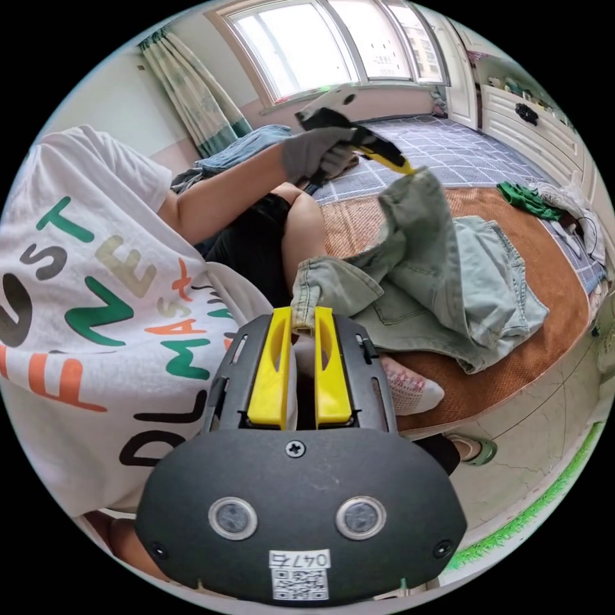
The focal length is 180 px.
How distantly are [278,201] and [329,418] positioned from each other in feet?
1.845

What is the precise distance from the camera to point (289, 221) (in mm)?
486

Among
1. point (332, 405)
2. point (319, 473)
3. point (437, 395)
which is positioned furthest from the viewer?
point (437, 395)

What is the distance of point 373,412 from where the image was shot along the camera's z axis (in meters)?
0.062

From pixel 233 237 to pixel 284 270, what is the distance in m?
0.175

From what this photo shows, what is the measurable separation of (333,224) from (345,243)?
0.411ft

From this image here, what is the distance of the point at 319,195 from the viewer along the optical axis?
0.776m

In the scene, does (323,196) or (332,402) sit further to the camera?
(323,196)

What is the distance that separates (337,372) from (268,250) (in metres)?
0.457

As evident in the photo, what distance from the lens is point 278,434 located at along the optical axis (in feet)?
0.162

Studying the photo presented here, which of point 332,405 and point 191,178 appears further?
point 191,178

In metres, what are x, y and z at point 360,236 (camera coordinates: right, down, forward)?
(0.180, -0.270, 0.584)

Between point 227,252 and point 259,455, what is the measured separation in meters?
0.513

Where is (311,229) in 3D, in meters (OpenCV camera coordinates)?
(0.009, -0.234, 0.476)

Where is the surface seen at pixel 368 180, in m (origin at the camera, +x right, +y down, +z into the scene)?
(0.299, -0.668, 0.738)

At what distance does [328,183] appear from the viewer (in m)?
0.811

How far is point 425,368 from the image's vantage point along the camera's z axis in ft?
1.199

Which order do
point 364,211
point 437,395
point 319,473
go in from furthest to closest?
point 364,211 > point 437,395 > point 319,473

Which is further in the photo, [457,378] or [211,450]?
[457,378]

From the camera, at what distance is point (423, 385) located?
1.076 ft

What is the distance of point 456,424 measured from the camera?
0.321 meters

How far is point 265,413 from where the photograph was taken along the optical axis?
0.204 feet

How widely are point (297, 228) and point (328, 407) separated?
495mm
